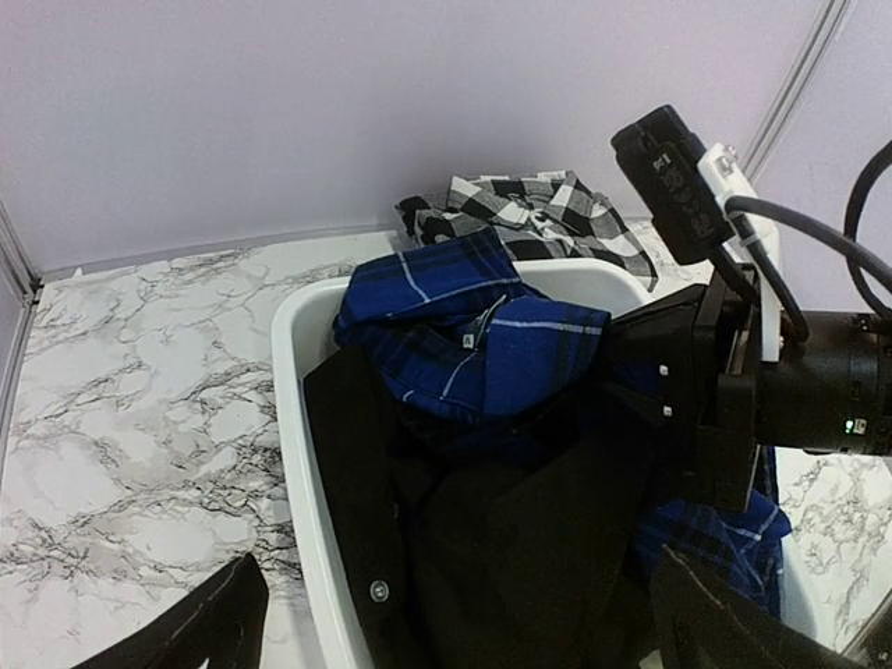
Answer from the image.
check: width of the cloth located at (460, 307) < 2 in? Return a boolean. False
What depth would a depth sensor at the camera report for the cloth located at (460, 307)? 10.2 in
